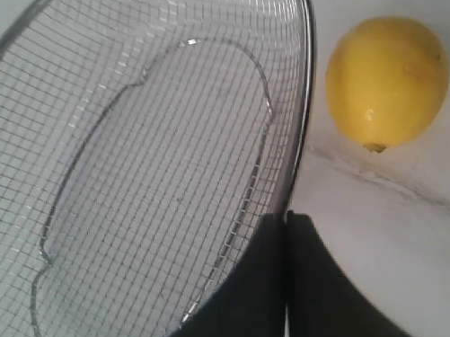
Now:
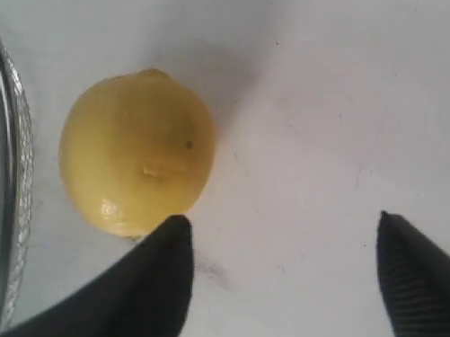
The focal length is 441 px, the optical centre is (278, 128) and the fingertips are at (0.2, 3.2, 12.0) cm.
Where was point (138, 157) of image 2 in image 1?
[402, 60]
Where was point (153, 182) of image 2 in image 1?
[411, 78]
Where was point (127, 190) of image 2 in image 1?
[392, 87]
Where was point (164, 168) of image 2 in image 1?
[420, 70]
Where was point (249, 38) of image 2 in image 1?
out of view
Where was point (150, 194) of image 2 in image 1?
[408, 88]
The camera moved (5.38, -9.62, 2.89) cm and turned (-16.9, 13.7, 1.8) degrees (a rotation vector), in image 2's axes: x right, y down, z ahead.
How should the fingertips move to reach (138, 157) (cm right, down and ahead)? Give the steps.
Same point in image 1: (402, 60)
Lens distortion: small
With the camera's turn undone = (402, 60) rotated by (16.9, -13.7, -1.8) degrees = (295, -81)
Parallax in y = -81 - 157 = -238 px
Pixels from centre = -81 - 128 = -209 px
Depth = (focal length · move down - pixels from centre · move ahead) / parallax = (441 · (-9.62) - (-209) · 2.89) / (-238) = (-4242.42 - (-604.01)) / (-238) = -3638.41 / (-238) = 15.3 cm
Right of the camera = (x - centre x) · depth / focal length = (138 - 278) · 15.3 / 441 = -4.9 cm
Down from the camera = (y - centre y) · depth / focal length = (157 - 128) · 15.3 / 441 = 1.0 cm
Offset = (right, down, depth) - fingertips = (-4.9, 1.0, 15.3) - (0.2, 3.2, 12.0) = (-5.1, -2.2, 3.3) cm
Would the fingertips close on that exact spot? no
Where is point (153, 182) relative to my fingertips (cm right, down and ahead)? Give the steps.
Same point in image 1: (411, 78)
Lens distortion: small
With the camera's turn undone = (411, 78) rotated by (16.9, -13.7, -1.8) degrees = (303, -61)
Parallax in y = -61 - 182 = -243 px
Pixels from centre = -61 - 128 = -189 px
Depth = (focal length · move down - pixels from centre · move ahead) / parallax = (441 · (-9.62) - (-189) · 2.89) / (-243) = (-4242.42 - (-546.21)) / (-243) = -3696.21 / (-243) = 15.2 cm
Right of the camera = (x - centre x) · depth / focal length = (153 - 278) · 15.2 / 441 = -4.3 cm
Down from the camera = (y - centre y) · depth / focal length = (182 - 128) · 15.2 / 441 = 1.9 cm
Offset = (right, down, depth) - fingertips = (-4.3, 1.9, 15.2) - (0.2, 3.2, 12.0) = (-4.5, -1.3, 3.2) cm
Would the fingertips close on that exact spot? no
